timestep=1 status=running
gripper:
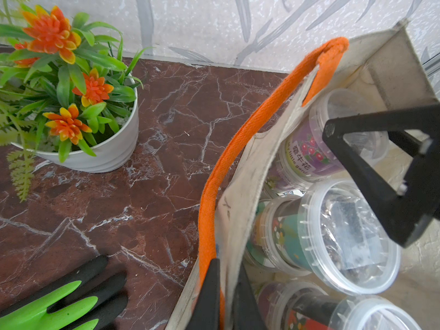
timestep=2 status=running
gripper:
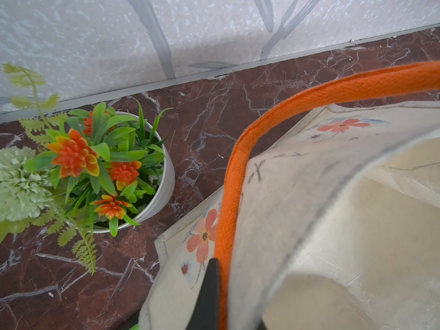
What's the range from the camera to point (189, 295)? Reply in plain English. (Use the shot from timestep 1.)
Point (189, 295) is at a depth of 0.261 m.
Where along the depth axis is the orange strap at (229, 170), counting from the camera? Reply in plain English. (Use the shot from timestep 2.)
The image puts the orange strap at (229, 170) at a depth of 0.101 m.
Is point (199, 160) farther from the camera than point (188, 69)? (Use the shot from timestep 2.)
no
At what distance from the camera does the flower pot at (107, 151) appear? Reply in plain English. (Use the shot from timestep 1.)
Seen from the camera, the flower pot at (107, 151) lies at a depth of 0.207 m.
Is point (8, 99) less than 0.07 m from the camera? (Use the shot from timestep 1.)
no
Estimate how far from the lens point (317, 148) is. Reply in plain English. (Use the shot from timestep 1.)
Point (317, 148) sits 0.156 m from the camera.
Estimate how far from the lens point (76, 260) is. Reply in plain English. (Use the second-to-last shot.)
Point (76, 260) sits 0.248 m from the camera.
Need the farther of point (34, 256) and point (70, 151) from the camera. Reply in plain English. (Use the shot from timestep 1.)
As for point (34, 256) and point (70, 151), the farther away is point (34, 256).
